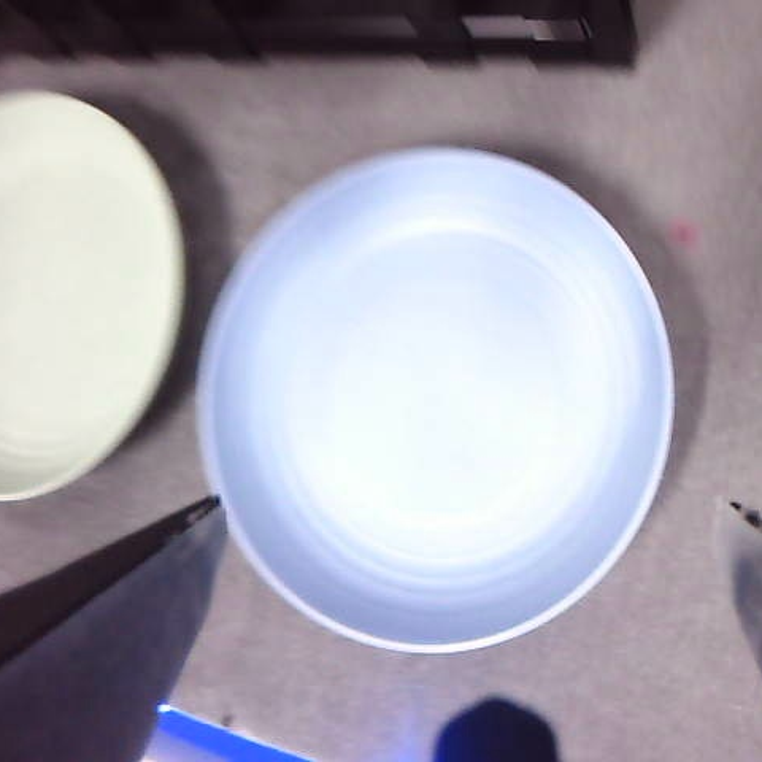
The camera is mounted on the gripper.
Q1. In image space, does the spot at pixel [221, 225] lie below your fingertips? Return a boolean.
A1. False.

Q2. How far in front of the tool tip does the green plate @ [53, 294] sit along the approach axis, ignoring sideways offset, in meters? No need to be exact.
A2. 0.25 meters.

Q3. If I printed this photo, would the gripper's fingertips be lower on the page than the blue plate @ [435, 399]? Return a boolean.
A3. True.

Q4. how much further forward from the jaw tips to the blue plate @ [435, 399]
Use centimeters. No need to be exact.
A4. 17 centimeters.

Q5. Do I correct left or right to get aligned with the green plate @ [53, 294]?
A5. Left.

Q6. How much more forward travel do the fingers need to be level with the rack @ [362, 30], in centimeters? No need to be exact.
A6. 23 centimeters.

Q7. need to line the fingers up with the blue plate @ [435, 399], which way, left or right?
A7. Left.

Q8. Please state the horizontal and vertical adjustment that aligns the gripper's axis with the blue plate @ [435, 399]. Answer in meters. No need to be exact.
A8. 0.02 meters left / 0.05 meters down.

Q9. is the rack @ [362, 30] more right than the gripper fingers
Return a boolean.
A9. False

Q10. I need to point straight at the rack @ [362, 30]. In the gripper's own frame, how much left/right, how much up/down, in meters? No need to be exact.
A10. 0.05 meters left / 0.10 meters up.

